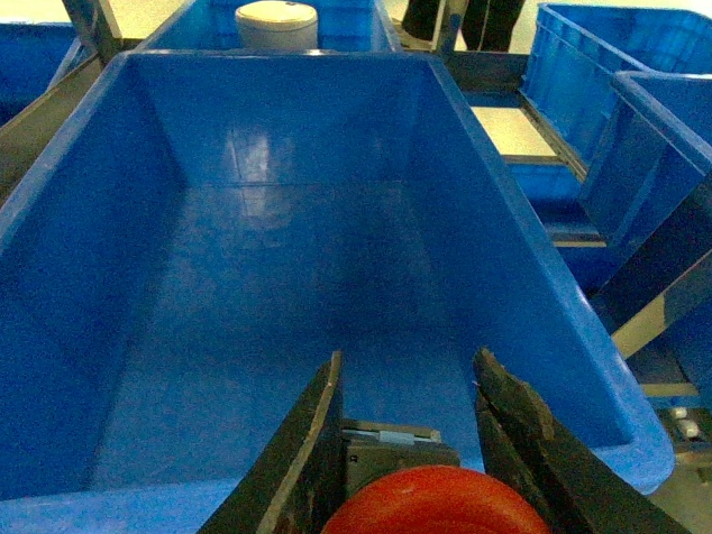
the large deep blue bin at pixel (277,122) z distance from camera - 564 mm
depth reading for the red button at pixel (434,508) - 63 mm
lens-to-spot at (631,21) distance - 909 mm
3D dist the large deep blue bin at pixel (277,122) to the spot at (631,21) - 800 mm
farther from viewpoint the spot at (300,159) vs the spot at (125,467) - The spot at (300,159)
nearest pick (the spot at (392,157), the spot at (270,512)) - The spot at (270,512)
